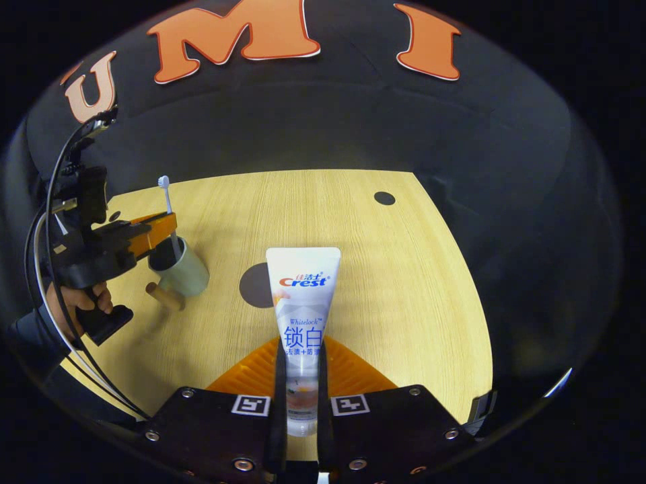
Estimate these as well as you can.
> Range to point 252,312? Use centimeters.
29.8 cm
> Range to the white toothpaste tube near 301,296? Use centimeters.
11.3 cm
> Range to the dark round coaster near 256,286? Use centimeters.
33.0 cm
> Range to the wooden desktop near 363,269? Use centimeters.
35.7 cm
